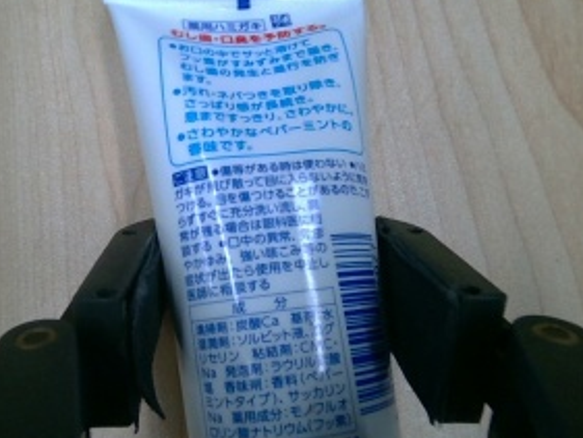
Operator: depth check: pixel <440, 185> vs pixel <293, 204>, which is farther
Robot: Pixel <440, 185>
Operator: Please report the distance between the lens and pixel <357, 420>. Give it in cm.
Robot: 7.7 centimetres
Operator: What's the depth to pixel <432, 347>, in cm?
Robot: 7.5 centimetres
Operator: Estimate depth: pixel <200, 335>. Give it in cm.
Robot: 7.6 centimetres
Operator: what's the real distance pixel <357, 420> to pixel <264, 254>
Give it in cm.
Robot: 3.2 centimetres
